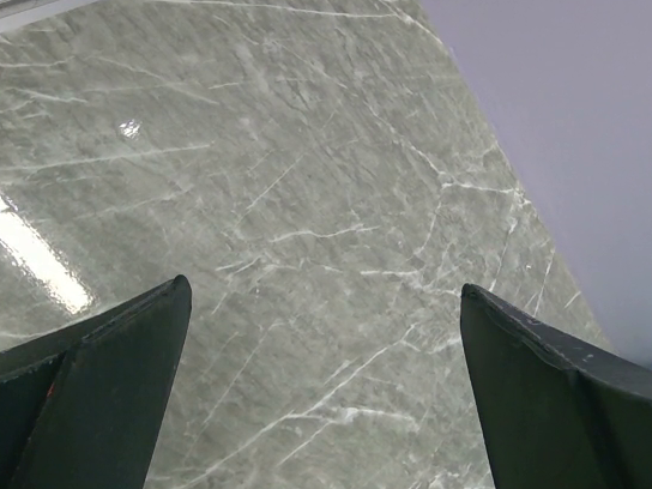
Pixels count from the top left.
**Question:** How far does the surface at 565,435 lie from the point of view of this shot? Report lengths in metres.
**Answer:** 0.078 metres.

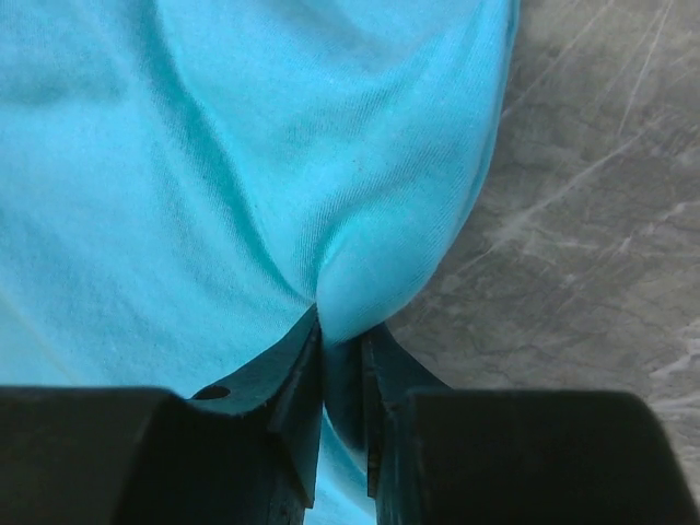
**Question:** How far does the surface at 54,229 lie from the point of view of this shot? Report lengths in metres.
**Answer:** 0.156 metres.

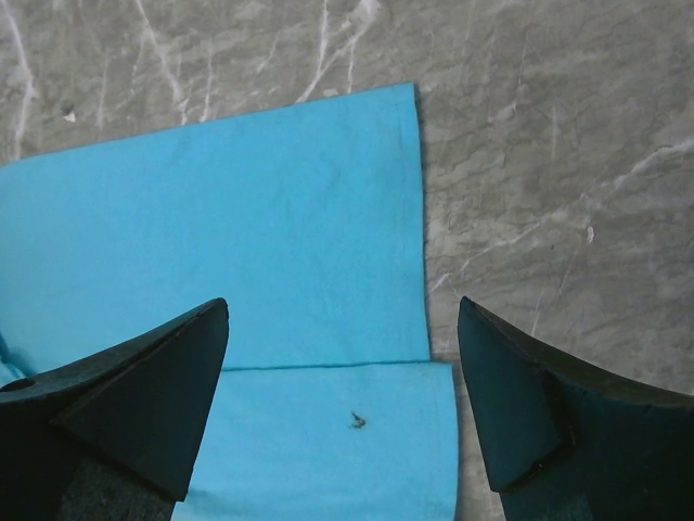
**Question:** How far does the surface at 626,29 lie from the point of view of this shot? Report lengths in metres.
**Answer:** 0.223 metres.

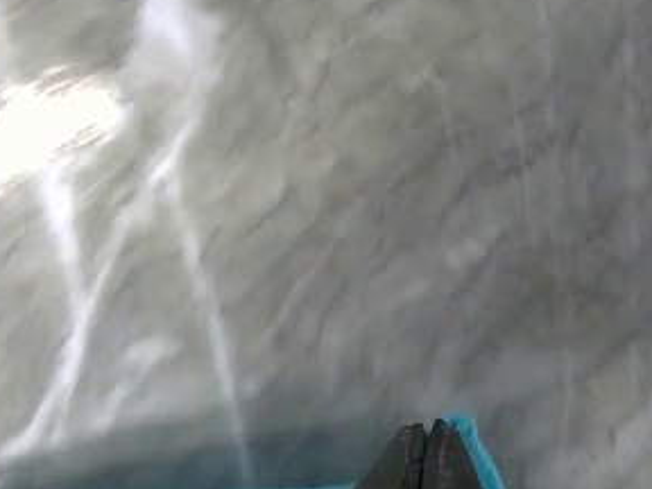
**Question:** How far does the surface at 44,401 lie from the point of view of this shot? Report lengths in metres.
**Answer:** 0.165 metres.

